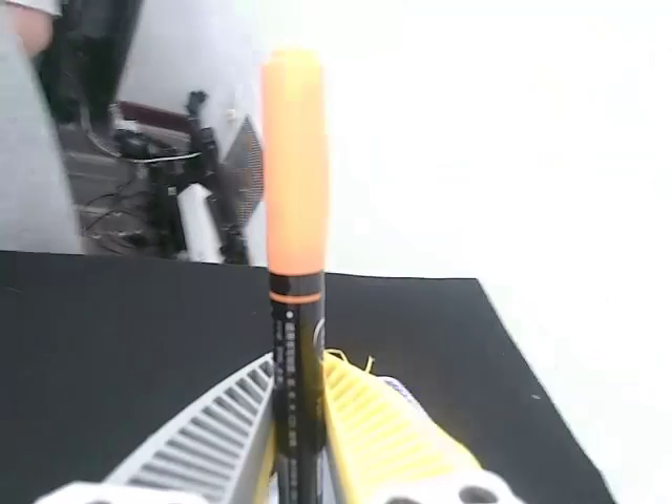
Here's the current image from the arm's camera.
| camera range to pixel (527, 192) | 623 millimetres |
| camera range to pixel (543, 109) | 602 millimetres |
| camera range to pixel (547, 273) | 606 millimetres |
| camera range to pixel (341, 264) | 885 millimetres |
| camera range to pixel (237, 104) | 1165 millimetres |
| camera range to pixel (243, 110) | 1148 millimetres |
